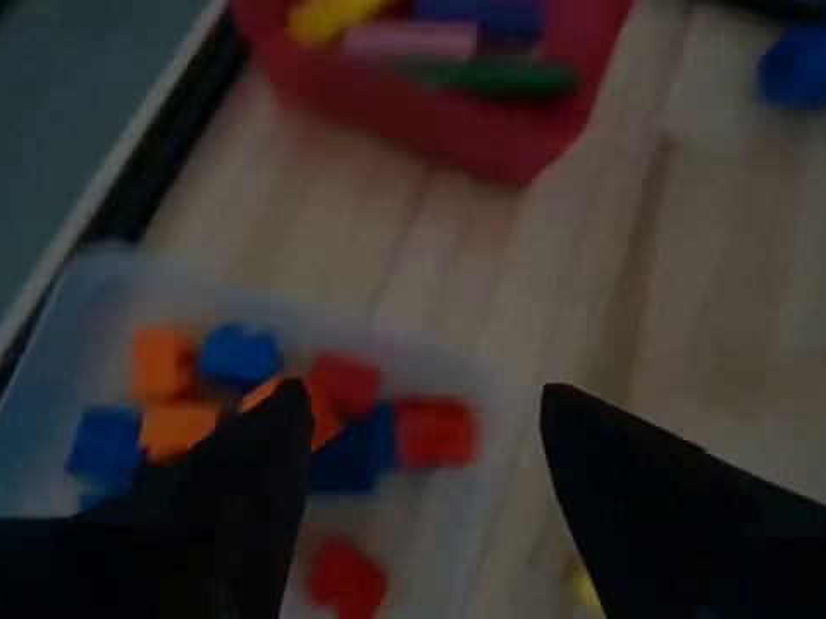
**Lateral offset, tool tip to the red block @ 343,377? Tell me briefly.**
The lateral offset of the red block @ 343,377 from the gripper fingertips is 2.9cm left.

**lateral offset of the orange block @ 164,379 from the gripper fingers? Tell me briefly.**
Measured left/right from the fingertips, the orange block @ 164,379 sits 10.7cm left.

**What's the remaining forward stroke to the red block @ 343,377? Tell me briefly.**
The axial distance from the jaws to the red block @ 343,377 is 12.7cm.

**Quick check: fingertips to the orange block @ 164,379, along the approach axis, how far? Tell me briefly.**
The along-axis distance from the fingertips to the orange block @ 164,379 works out to 12.2cm.

